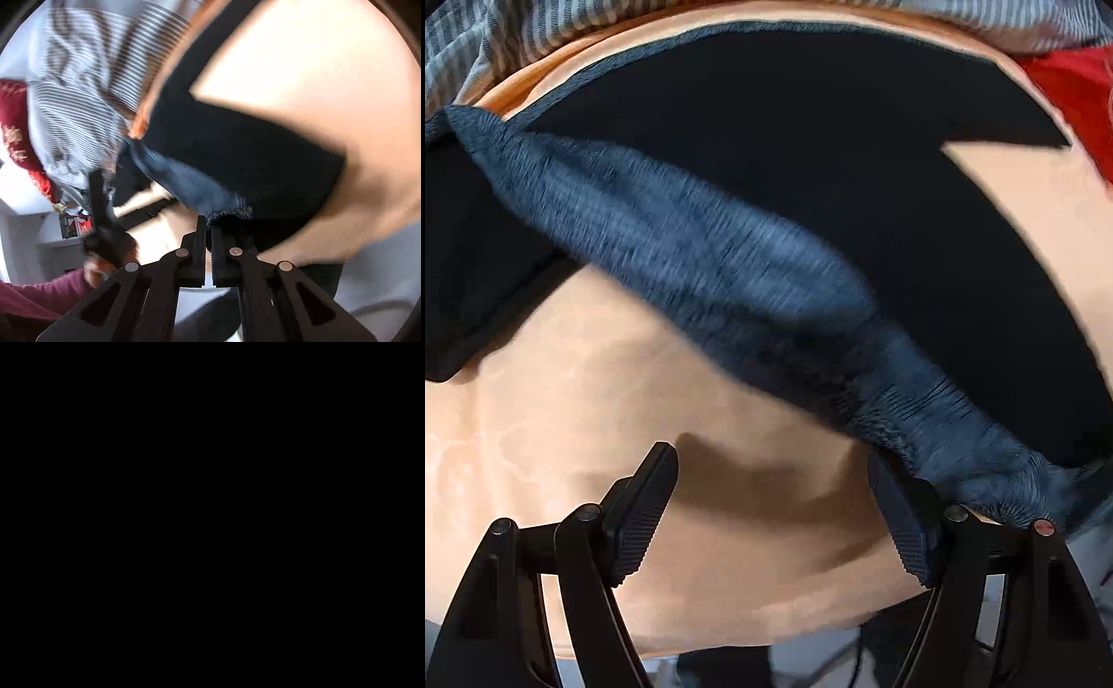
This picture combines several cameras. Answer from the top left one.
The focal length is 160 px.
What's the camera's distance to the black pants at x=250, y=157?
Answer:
0.193m
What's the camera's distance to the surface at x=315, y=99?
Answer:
0.132m
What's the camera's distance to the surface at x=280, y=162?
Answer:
0.169m
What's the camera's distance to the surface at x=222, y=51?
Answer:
0.223m
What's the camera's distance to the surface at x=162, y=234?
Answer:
0.410m
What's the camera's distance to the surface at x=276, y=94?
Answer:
0.166m
